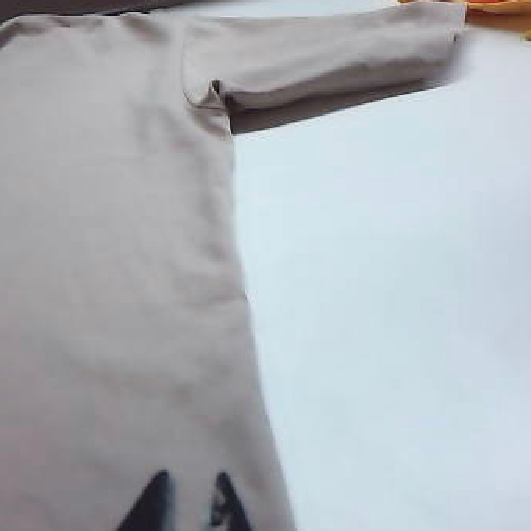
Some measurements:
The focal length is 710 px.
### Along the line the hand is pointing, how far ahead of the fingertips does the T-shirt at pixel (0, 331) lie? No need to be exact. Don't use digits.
Twenty centimetres.

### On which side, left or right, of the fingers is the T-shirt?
Left.

